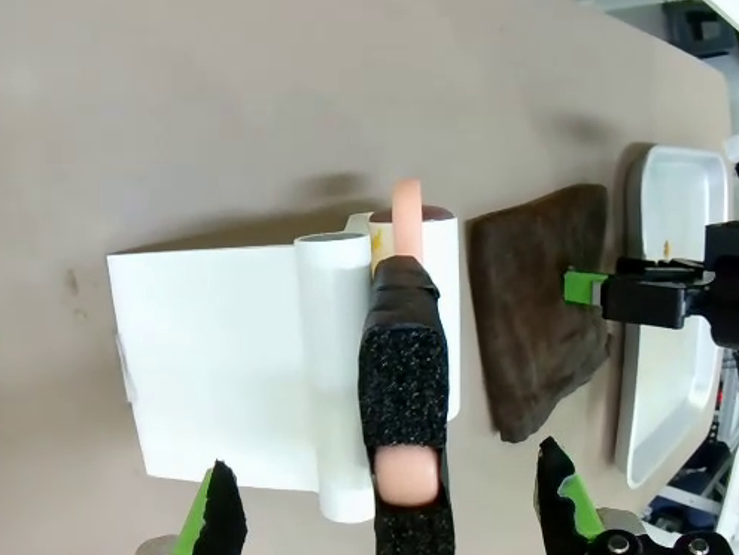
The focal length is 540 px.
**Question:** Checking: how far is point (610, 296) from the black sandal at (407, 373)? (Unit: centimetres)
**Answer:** 28 centimetres

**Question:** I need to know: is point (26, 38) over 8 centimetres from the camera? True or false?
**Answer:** True

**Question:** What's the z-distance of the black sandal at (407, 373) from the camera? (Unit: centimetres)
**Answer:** 12 centimetres

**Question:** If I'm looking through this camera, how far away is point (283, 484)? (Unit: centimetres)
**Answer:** 21 centimetres

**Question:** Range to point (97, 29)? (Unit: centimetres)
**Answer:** 19 centimetres

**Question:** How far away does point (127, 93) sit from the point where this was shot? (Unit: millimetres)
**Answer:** 204 millimetres

